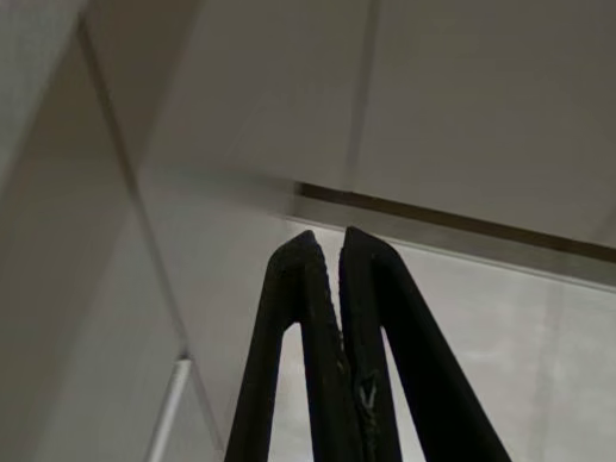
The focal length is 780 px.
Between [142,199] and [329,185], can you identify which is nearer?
[142,199]

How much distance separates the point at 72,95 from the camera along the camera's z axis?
269 millimetres

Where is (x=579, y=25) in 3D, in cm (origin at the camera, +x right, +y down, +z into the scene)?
(23.1, -17.6, 70.1)

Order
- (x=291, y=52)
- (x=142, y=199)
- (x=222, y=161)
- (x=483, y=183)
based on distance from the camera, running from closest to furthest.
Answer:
1. (x=142, y=199)
2. (x=222, y=161)
3. (x=291, y=52)
4. (x=483, y=183)

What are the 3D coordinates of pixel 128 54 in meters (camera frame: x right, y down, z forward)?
(-0.074, -0.071, 0.316)

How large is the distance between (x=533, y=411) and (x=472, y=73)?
0.451 m

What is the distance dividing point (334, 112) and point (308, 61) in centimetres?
9.9

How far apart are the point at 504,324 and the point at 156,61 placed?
0.780 m

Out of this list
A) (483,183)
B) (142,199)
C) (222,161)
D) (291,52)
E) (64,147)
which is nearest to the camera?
(64,147)

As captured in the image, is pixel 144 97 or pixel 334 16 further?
pixel 334 16

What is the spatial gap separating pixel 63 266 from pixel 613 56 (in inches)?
23.07

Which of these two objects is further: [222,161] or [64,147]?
[222,161]

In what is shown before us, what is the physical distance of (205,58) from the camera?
1.401 ft

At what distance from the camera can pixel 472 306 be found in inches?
41.05

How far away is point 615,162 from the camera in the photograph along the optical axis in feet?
2.780

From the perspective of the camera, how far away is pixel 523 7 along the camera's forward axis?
0.698 meters

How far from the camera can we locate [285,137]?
75.4cm

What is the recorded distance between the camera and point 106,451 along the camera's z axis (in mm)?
410

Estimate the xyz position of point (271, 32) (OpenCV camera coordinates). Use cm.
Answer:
(-3.0, -14.3, 57.6)

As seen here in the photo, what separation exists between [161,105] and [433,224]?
75.7 cm

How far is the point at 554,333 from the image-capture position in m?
1.032

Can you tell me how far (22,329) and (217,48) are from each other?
0.233m

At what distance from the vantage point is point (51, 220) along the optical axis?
0.274m
